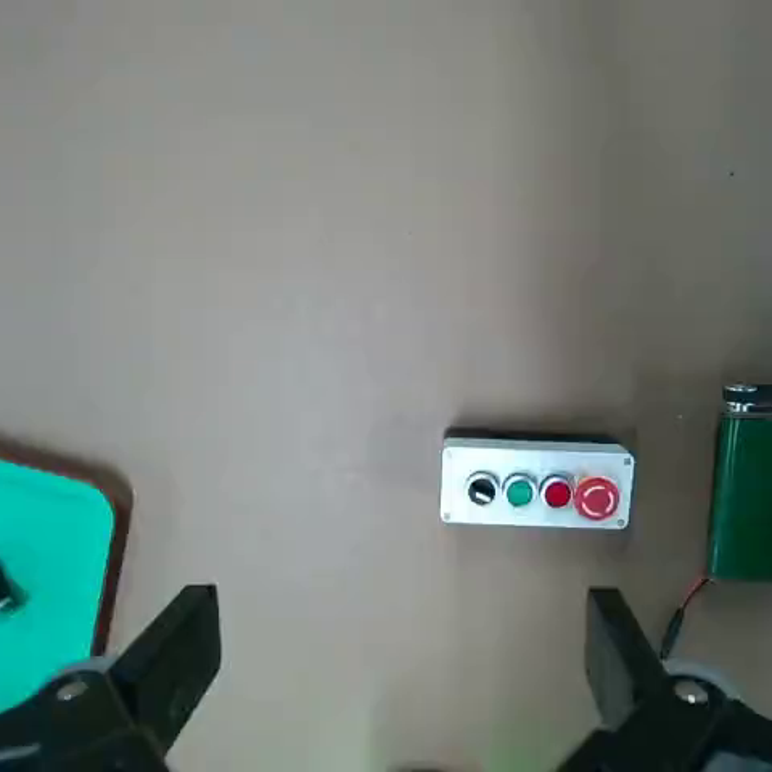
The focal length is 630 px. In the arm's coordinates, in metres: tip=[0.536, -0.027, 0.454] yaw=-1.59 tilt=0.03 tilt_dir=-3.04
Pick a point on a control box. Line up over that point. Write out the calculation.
Control box: at (539, 481)
Where the gripper would land: (437, 372)
Gap right in the picture ~ 0.092 m
Gap up in the picture ~ -0.090 m
Picture right, in the arm's axes = (cos(yaw), sin(yaw)) = (cos(-1.59), sin(-1.59)) = (-0.019, -1.000)
Picture up, in the arm's axes = (-sin(yaw), cos(yaw)) = (1.000, -0.019)
Move = gap right * picture right + gap up * picture up = 0.092 * (-0.019, -1.000) + (-0.090) * (1.000, -0.019) = (-0.092, -0.090) m
New position = tip + move = (0.536, -0.027) + (-0.092, -0.090) = (0.444, -0.117) m
Length of the move = sqrt((-0.092)**2 + (-0.090)**2) = 0.129 m
Lined up before moving (within 0.02 m)? 0.129 >= 0.02, so no
